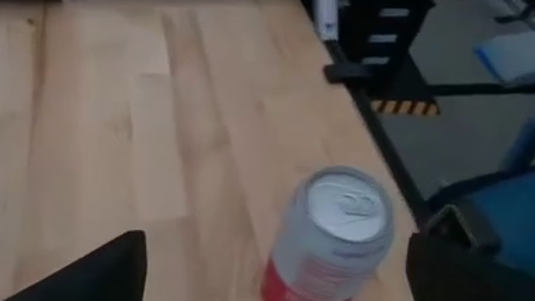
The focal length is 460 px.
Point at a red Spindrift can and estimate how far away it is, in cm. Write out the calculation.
Pixel: (335, 237)
Edges: (281, 228), (374, 271)
Span in the image = √((374 - 281)² + (271 - 228)²) = 102 px
Actual span ≈ 6.0 cm
Depth = focal length × actual span / span in the image = 460 × 6.0 / 102 = 27.1 cm
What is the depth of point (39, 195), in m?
0.387
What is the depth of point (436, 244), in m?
0.098
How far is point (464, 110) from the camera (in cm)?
194.3
